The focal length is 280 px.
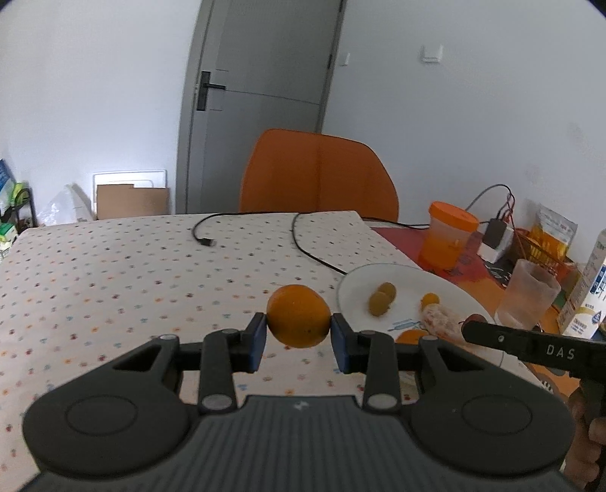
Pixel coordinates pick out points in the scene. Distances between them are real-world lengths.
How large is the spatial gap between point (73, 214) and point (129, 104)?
66.9 cm

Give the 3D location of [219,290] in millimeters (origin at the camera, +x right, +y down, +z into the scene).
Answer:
(-96, 43, 318)

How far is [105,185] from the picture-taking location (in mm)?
1282

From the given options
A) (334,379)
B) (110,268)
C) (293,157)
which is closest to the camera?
(334,379)

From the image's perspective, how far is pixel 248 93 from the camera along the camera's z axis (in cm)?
141.9

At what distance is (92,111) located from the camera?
1093 millimetres

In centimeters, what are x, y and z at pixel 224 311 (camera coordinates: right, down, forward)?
(-8.2, 6.2, 28.8)

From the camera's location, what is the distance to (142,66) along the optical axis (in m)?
1.10

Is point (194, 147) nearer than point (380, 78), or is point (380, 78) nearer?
point (380, 78)

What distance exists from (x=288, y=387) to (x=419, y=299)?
0.22 meters

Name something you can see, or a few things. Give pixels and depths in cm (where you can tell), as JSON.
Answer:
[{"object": "orange chair", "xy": [318, 174], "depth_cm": 78.5}, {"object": "milk carton", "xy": [589, 295]}, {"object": "dotted cloth", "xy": [114, 273], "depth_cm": 30.1}, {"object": "white plate", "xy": [451, 293], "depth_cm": 34.4}, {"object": "black cable", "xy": [295, 242]}]

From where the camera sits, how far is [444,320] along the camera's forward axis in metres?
0.29

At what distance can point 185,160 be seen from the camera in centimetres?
146.8

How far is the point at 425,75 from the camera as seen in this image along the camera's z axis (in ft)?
3.01

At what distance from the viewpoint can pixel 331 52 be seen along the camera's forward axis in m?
1.46

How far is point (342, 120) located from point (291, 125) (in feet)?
1.09

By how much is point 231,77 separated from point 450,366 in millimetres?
1681

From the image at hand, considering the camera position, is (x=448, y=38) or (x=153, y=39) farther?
(x=153, y=39)
